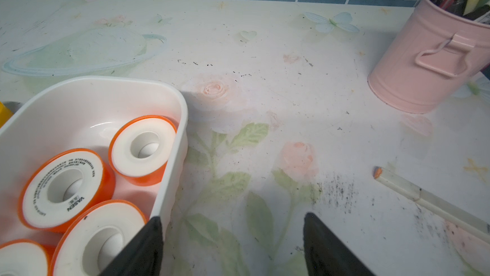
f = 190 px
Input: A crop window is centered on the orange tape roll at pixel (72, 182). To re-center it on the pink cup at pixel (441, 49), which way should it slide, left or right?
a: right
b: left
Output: a
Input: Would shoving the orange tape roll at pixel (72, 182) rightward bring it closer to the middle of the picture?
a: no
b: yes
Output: b
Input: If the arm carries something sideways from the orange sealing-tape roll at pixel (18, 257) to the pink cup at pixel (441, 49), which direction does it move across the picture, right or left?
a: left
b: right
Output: b
